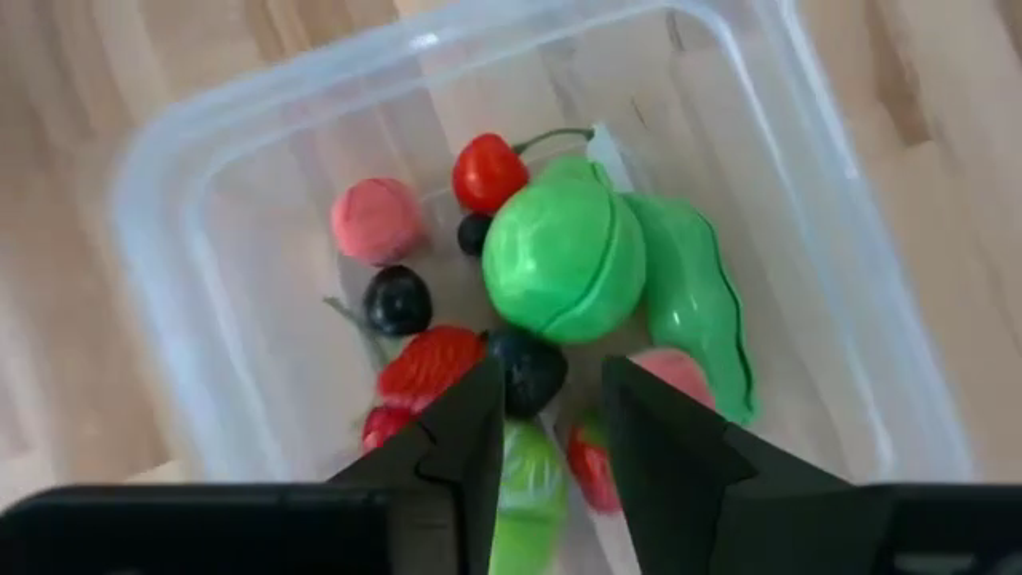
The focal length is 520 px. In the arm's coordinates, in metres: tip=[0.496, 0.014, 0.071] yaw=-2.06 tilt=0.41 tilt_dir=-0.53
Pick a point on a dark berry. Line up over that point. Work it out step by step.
Dark berry: pixel (527, 371)
Spot straight below the gripper: (546, 365)
Gap right in the image ≈ -0.006 m
Gap up in the image ≈ -0.002 m
Image right, in the arm's axes = (cos(yaw), sin(yaw)) = (cos(-2.06), sin(-2.06)) = (-0.470, -0.883)
Image up, in the arm's axes = (-sin(yaw), cos(yaw)) = (0.883, -0.470)
Move = gap right × image right + gap up × image up = -0.006 × (-0.470, -0.883) + (-0.002) × (0.883, -0.470) = (0.001, 0.006) m
New position = tip + move = (0.496, 0.014) + (0.001, 0.006) = (0.497, 0.020) m
Distance to move = √(0.001² + 0.006²) = 0.006 m
Lined up before the move (within 0.02 m)? 0.006 < 0.02, so yes
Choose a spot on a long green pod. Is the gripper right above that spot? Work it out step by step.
Long green pod: pixel (695, 312)
Spot straight below the gripper: (546, 365)
Gap right in the image ≈ 0.044 m
Gap up in the image ≈ 0.015 m
Image right, in the arm's axes = (cos(yaw), sin(yaw)) = (cos(-2.06), sin(-2.06)) = (-0.470, -0.883)
Image up, in the arm's axes = (-sin(yaw), cos(yaw)) = (0.883, -0.470)
Move = gap right × image right + gap up × image up = 0.044 × (-0.470, -0.883) + 0.015 × (0.883, -0.470) = (-0.007, -0.046) m
New position = tip + move = (0.496, 0.014) + (-0.007, -0.046) = (0.489, -0.032) m
Distance to move = √((-0.007)² + (-0.046)²) = 0.047 m
Lined up (within 0.02 m)? 0.047 ≥ 0.02, so no
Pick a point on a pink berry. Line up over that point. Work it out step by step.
Pink berry: pixel (376, 218)
Spot straight below the gripper: (546, 365)
Gap right in the image ≈ -0.053 m
Gap up in the image ≈ 0.046 m
Image right, in the arm's axes = (cos(yaw), sin(yaw)) = (cos(-2.06), sin(-2.06)) = (-0.470, -0.883)
Image up, in the arm's axes = (-sin(yaw), cos(yaw)) = (0.883, -0.470)
Move = gap right × image right + gap up × image up = -0.053 × (-0.470, -0.883) + 0.046 × (0.883, -0.470) = (0.066, 0.025) m
New position = tip + move = (0.496, 0.014) + (0.066, 0.025) = (0.562, 0.039) m
Distance to move = √(0.066² + 0.025²) = 0.071 m
Lined up before the move (within 0.02 m)? 0.071 ≥ 0.02, so no
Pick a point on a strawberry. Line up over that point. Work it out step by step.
Strawberry: pixel (428, 363)
Spot straight below the gripper: (546, 365)
Gap right in the image ≈ -0.035 m
Gap up in the image ≈ 0.000 m
Image right, in the arm's axes = (cos(yaw), sin(yaw)) = (cos(-2.06), sin(-2.06)) = (-0.470, -0.883)
Image up, in the arm's axes = (-sin(yaw), cos(yaw)) = (0.883, -0.470)
Move = gap right × image right + gap up × image up = -0.035 × (-0.470, -0.883) + 0.000 × (0.883, -0.470) = (0.016, 0.031) m
New position = tip + move = (0.496, 0.014) + (0.016, 0.031) = (0.512, 0.045) m
Distance to move = √(0.016² + 0.031²) = 0.035 m
Lined up before the move (within 0.02 m)? 0.035 ≥ 0.02, so no
